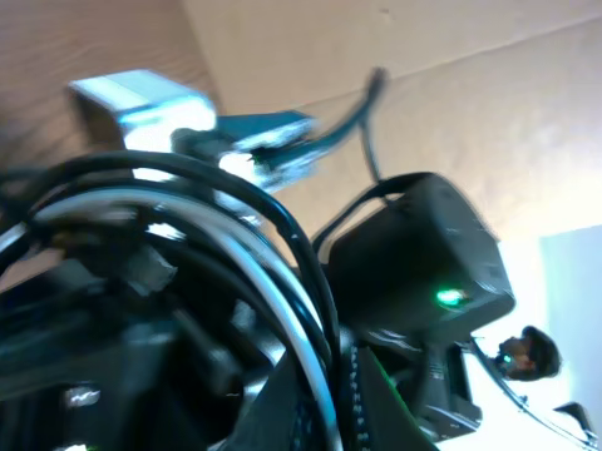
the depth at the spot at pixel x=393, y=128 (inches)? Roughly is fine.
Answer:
About 32 inches.
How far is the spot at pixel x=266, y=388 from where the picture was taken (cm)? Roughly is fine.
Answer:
The depth is 7 centimetres.
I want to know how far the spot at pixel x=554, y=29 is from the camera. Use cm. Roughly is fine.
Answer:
Estimated at 68 centimetres.
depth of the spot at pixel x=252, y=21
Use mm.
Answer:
It's roughly 786 millimetres from the lens.
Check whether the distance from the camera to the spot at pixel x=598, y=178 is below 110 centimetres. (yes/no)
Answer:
Yes
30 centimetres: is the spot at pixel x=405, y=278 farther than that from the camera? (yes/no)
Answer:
No
